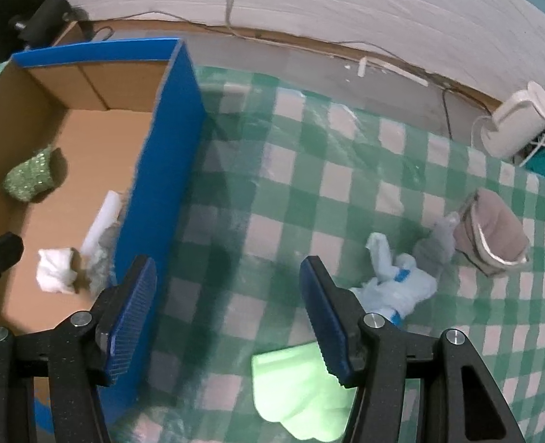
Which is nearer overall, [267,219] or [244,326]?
[244,326]

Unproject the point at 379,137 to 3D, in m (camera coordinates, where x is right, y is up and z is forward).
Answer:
(0.114, 0.084, 0.289)

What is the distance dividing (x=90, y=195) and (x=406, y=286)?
1.045 feet

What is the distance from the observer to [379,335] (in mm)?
74

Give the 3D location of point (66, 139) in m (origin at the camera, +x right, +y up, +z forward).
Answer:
(-0.249, 0.096, 0.288)

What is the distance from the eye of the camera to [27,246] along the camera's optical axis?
251 millimetres

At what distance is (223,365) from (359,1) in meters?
0.82

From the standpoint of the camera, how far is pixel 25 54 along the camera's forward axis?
0.20 meters

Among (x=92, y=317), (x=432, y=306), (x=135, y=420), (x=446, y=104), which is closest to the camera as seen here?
(x=92, y=317)

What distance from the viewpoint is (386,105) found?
2.468 ft

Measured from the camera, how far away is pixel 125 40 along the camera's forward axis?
192mm

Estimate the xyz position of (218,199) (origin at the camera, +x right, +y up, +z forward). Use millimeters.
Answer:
(-48, 20, 266)

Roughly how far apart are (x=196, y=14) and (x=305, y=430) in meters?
1.00

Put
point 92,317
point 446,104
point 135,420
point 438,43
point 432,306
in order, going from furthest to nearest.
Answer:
point 446,104, point 438,43, point 432,306, point 135,420, point 92,317

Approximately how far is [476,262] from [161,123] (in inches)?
12.97

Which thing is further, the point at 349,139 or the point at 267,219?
the point at 349,139

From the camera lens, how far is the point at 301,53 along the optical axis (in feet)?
2.56

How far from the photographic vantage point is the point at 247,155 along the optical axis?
0.897ft

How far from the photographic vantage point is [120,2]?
2.255 feet

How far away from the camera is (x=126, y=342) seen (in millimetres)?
75

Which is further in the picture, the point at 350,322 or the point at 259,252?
the point at 259,252

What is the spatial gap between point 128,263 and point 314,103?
23.3 centimetres

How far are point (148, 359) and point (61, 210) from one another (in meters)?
0.19
